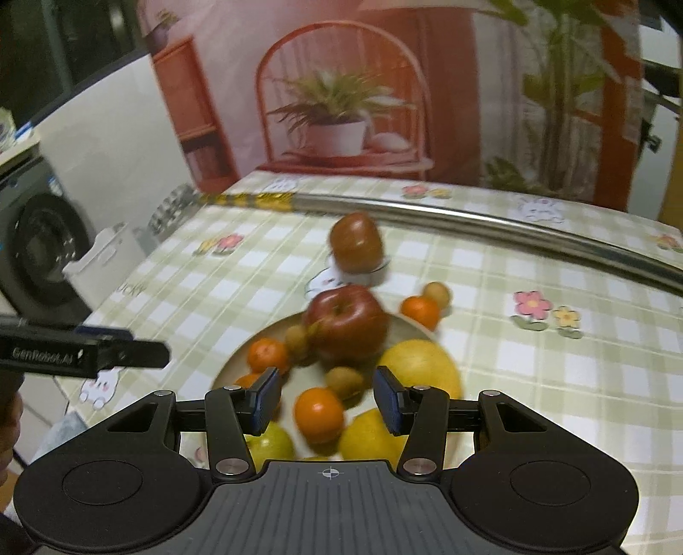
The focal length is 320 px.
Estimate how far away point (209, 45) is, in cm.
57.7
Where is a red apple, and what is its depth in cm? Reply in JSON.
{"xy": [349, 327], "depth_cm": 22.7}
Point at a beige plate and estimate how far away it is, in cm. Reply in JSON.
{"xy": [229, 363], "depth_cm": 26.4}
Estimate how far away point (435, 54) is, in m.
0.472
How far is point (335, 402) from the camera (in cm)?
21.0
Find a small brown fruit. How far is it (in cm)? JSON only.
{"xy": [438, 293], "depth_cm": 28.3}
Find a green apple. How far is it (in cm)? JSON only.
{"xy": [270, 444], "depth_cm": 18.1}
